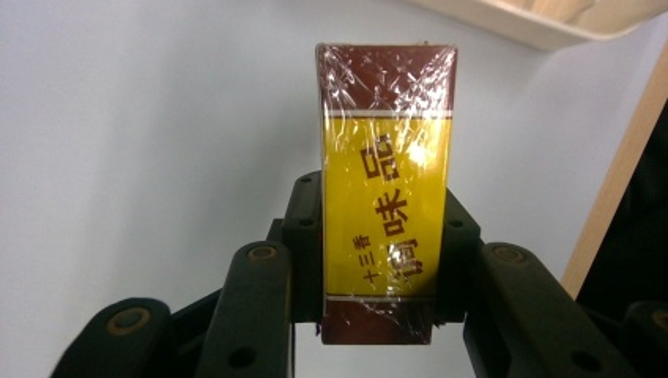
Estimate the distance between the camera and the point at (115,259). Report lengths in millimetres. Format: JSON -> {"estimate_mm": 253}
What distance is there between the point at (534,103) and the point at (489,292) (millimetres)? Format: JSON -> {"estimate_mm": 220}
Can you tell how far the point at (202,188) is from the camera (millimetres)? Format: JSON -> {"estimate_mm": 246}
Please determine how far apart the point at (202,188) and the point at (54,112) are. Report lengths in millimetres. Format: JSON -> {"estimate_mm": 114}
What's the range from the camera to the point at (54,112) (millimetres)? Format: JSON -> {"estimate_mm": 236}
